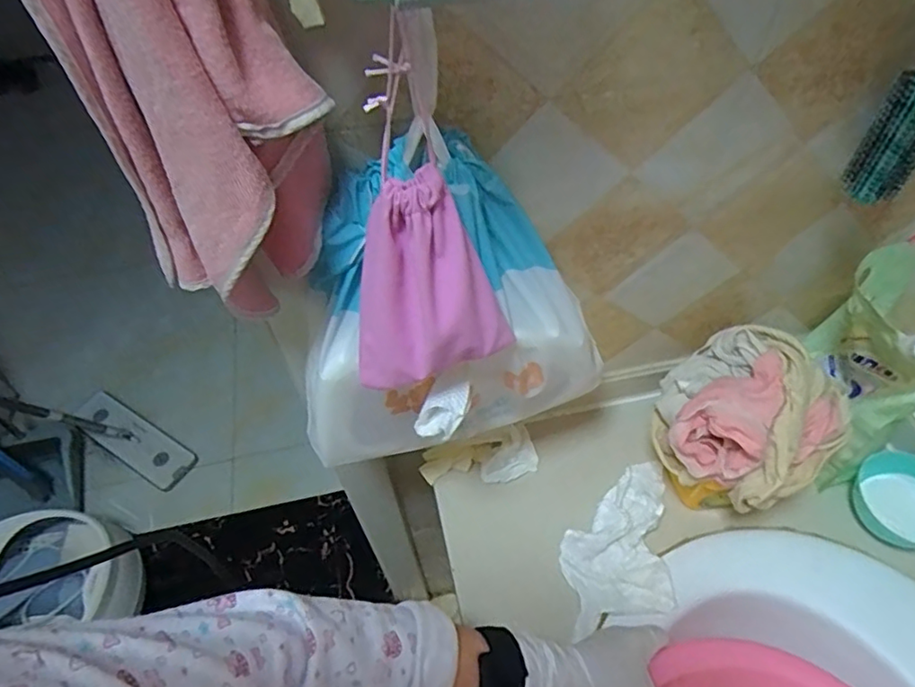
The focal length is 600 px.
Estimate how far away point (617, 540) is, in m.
0.63
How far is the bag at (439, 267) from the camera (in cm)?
37.9
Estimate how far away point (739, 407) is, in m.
0.52
